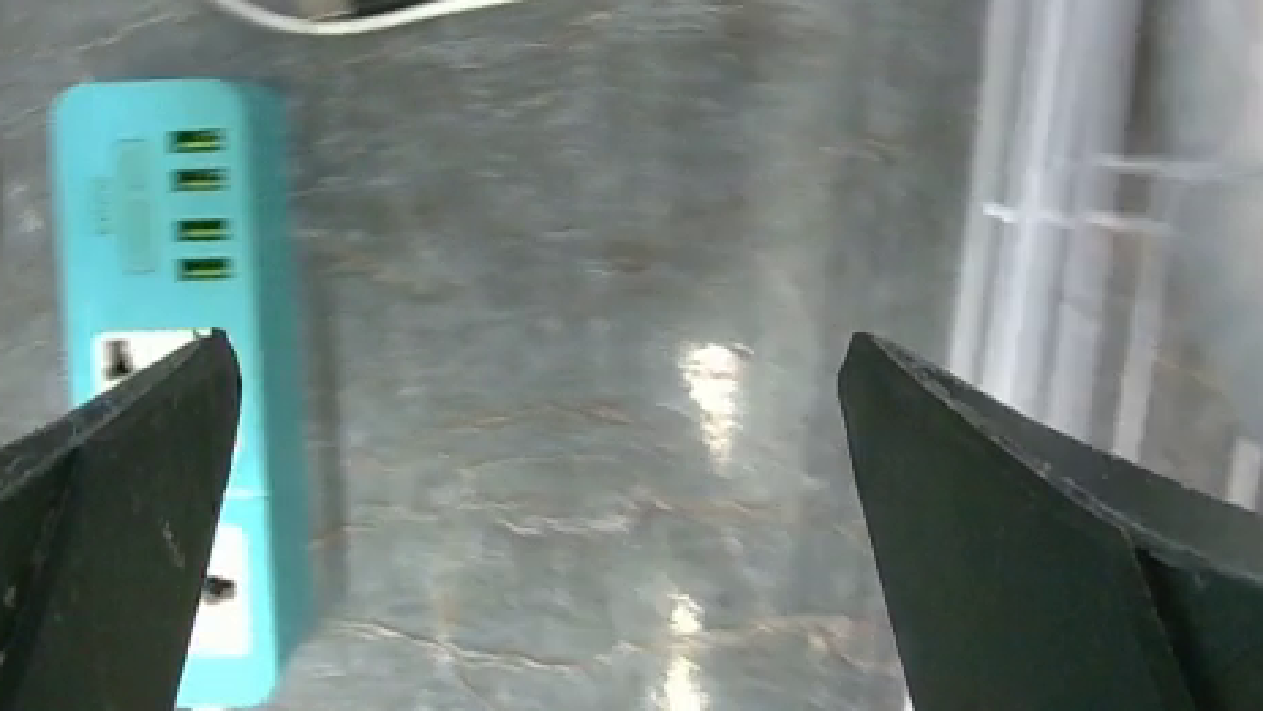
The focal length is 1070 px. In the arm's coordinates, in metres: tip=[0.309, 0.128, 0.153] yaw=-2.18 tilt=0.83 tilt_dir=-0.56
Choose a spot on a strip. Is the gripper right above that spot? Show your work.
Strip: pixel (167, 219)
Where the gripper would land: (585, 280)
Offset right in the image: about -0.101 m
Offset up in the image: about 0.019 m
Image right, in the arm's axes = (cos(yaw), sin(yaw)) = (cos(-2.18), sin(-2.18)) = (-0.572, -0.820)
Image up, in the arm's axes = (-sin(yaw), cos(yaw)) = (0.820, -0.572)
Move = offset right * image right + offset up * image up = -0.101 * (-0.572, -0.820) + 0.019 * (0.820, -0.572) = (0.073, 0.072) m
Target = tip + move = (0.309, 0.128) + (0.073, 0.072) = (0.382, 0.200) m
Distance to move = sqrt(0.073^2 + 0.072^2) = 0.103 m
Lined up (within 0.02 m)? 0.103 >= 0.02, so no
